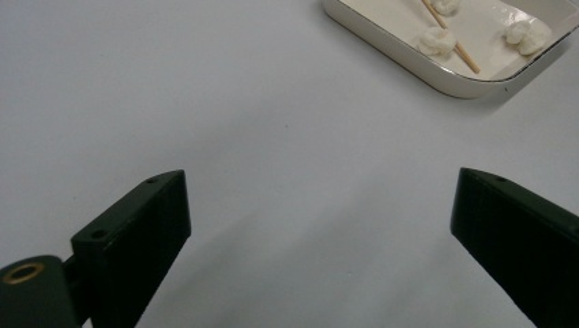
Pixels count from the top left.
From this vantage point, how far off is the spot at [93, 176] in m? Round it. -> 0.13
how far apart the spot at [273, 110] and the spot at [86, 254]
In m, please. Round it. -> 0.12
the spot at [150, 289] further than 0.2 metres from cam
True or false? -> False.
Which one is more distant from the lens: the spot at [320, 123] or the spot at [86, 254]? -> spot at [320, 123]
The spot at [150, 289] from the spot at [228, 192], distance in m? Round it. -> 0.07
